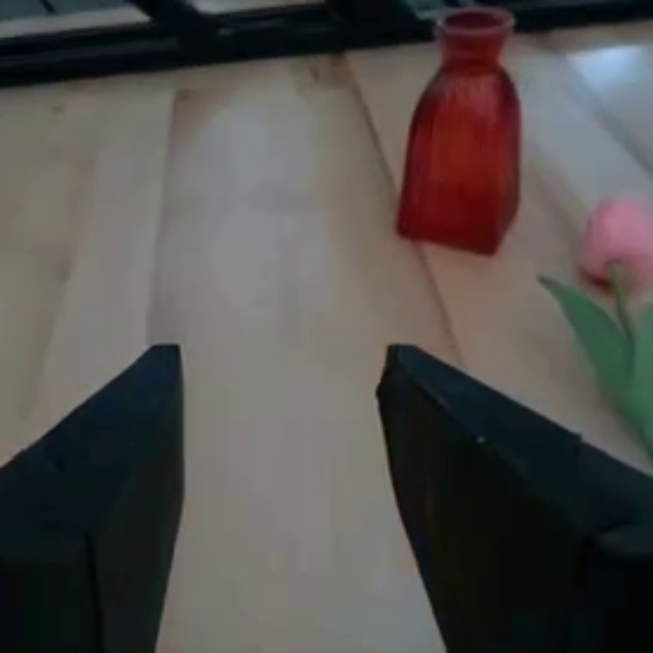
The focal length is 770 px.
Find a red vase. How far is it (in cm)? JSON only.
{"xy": [459, 196], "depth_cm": 37.2}
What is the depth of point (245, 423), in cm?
30.6
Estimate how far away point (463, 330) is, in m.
0.337
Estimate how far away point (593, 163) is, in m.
0.438
